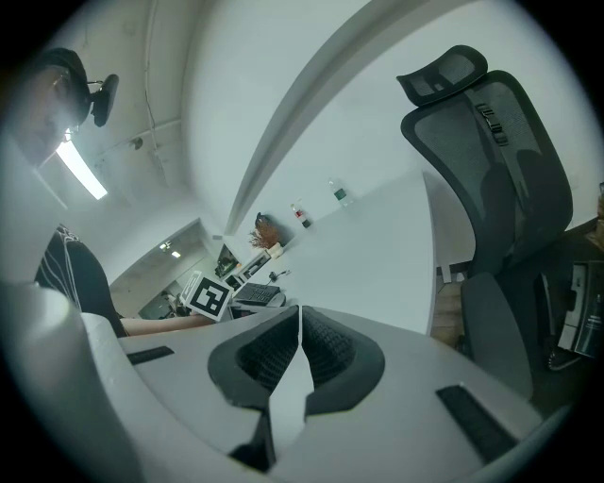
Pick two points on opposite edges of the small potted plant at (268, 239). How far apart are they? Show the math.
Physical size ~ 16.1 cm
Edges: (263, 248), (276, 227)
Size in pixels = sqrt((276 - 263)**2 + (248 - 227)**2) = 25 px
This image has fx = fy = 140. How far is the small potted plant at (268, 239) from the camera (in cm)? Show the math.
Depth = focal length * physical size / size in pixels = 140 * 16.1 / 25 = 90.2 cm
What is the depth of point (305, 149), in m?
0.88
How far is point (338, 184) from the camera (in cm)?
88.3
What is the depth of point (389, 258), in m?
0.24
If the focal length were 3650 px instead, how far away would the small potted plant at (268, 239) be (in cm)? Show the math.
Depth = focal length * physical size / size in pixels = 3650 * 16.1 / 25 = 2350.6 cm
